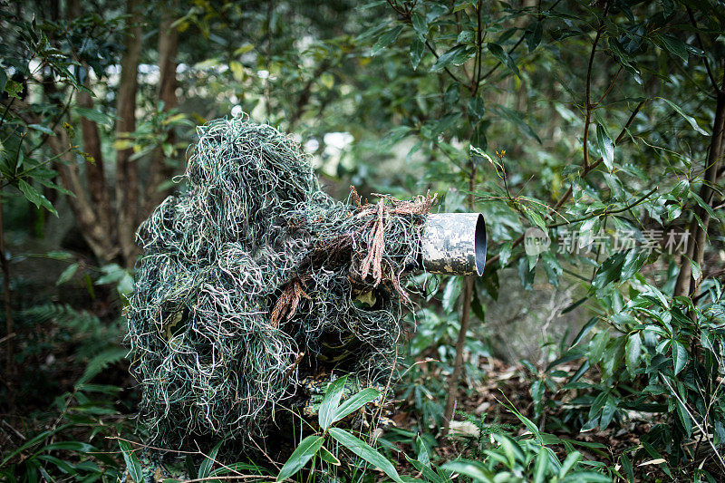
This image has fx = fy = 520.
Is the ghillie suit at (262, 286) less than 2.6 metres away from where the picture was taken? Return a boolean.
True

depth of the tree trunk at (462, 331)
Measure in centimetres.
Roughly 156.2 centimetres

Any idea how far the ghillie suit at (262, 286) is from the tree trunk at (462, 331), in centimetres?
Roughly 67.3 centimetres

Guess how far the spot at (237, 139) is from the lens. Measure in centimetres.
Roughly 124.5 centimetres

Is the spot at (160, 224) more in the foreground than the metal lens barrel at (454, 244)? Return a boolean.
False

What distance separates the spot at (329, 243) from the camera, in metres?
Roughly 1.201 metres

